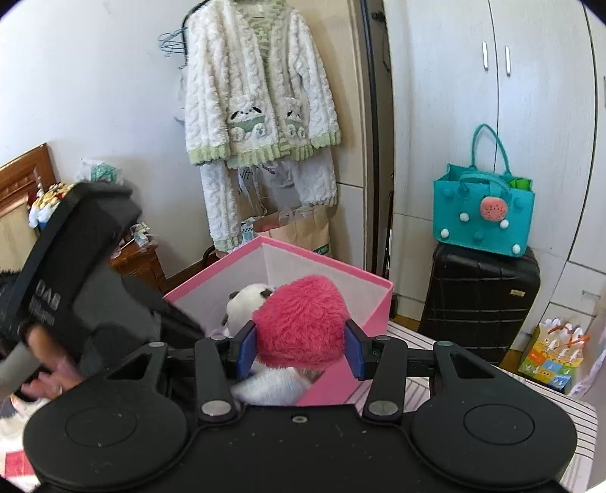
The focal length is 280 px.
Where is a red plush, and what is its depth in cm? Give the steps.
Position in the image: (299, 322)
Edges: (254, 322), (344, 322)
Size in the image = 344 - 254 = 90 px
Physical size ≈ 4.6 cm
Depth = focal length * physical size / size in the image = 280 * 4.6 / 90 = 14.3 cm
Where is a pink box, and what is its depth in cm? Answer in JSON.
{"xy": [268, 261], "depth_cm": 41.1}
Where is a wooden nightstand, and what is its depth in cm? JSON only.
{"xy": [137, 261], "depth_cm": 96.4}
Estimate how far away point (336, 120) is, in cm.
94.5
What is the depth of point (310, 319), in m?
0.138
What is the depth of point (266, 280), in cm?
43.3
